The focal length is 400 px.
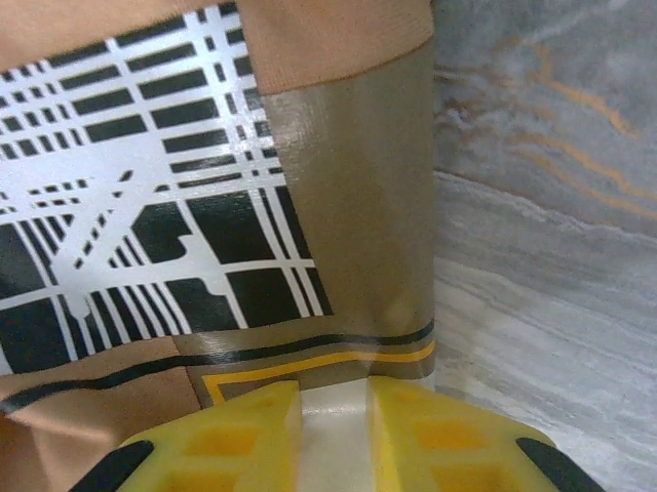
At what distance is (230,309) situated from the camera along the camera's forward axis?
0.257 feet

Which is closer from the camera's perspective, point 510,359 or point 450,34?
point 450,34

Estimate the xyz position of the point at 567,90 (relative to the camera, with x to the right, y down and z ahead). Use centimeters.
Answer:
(3.8, -2.5, 6.3)

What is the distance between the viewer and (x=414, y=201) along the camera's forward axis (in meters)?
0.07

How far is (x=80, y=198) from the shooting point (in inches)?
2.78

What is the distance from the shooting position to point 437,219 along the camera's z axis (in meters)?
0.08

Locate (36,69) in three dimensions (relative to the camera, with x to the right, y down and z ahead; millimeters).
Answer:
(-45, -27, 61)

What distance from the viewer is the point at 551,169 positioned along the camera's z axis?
0.07m

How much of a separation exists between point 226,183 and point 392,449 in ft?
0.16

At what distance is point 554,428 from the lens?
0.296 feet

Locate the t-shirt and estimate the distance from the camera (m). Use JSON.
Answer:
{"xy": [329, 41], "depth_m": 0.053}

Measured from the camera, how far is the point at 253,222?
6.8cm

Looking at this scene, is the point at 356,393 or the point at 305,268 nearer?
the point at 305,268

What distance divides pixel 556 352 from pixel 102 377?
3.92 inches

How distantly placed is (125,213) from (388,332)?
2.12 inches

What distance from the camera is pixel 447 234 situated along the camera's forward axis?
3.07 inches

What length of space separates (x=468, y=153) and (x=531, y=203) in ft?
0.05

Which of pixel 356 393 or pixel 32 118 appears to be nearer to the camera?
pixel 32 118
